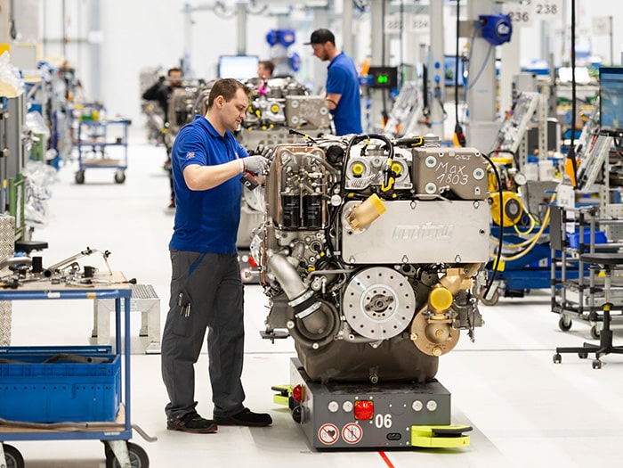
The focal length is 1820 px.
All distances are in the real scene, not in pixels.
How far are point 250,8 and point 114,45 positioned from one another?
14.8 metres

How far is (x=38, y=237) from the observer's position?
19.7 meters

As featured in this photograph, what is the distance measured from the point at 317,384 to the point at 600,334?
3635 millimetres

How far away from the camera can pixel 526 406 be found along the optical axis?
921 cm

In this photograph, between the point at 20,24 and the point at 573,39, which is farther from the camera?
the point at 20,24

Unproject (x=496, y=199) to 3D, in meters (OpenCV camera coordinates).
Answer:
(1.41, -0.26, 13.85)

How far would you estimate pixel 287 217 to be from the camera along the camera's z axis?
25.3 ft

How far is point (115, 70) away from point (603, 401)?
56752mm

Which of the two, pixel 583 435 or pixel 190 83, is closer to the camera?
pixel 583 435

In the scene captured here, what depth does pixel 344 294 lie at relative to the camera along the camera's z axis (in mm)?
7701

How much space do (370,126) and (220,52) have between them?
34243mm

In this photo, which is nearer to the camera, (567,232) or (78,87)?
(567,232)

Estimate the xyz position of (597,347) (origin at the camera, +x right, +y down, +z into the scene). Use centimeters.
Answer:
(169, 67, 1072)

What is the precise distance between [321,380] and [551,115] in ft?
48.4

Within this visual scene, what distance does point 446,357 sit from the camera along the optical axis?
35.9 feet

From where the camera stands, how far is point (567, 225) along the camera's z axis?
484 inches

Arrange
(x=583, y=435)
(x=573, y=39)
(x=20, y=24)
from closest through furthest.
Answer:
1. (x=583, y=435)
2. (x=573, y=39)
3. (x=20, y=24)

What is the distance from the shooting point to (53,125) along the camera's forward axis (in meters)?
31.7

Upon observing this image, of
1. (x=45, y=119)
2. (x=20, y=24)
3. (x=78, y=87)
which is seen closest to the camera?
(x=20, y=24)

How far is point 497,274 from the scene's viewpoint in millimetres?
14008

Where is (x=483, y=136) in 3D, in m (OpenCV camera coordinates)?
(1.69, -0.95, 17.79)

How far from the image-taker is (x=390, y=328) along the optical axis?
7.73m

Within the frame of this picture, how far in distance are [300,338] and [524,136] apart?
8.14m
